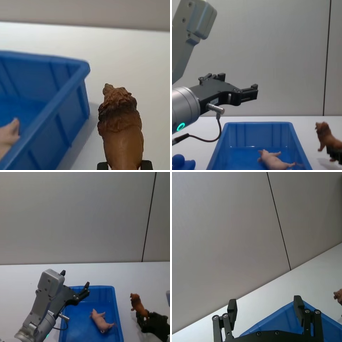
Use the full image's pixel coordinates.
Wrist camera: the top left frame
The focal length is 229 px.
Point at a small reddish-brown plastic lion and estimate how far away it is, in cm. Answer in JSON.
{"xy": [120, 139], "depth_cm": 16.1}
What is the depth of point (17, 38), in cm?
49.2
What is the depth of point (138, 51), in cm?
41.4
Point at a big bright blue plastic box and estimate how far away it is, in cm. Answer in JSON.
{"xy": [26, 58], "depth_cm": 27.9}
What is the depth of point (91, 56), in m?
0.415
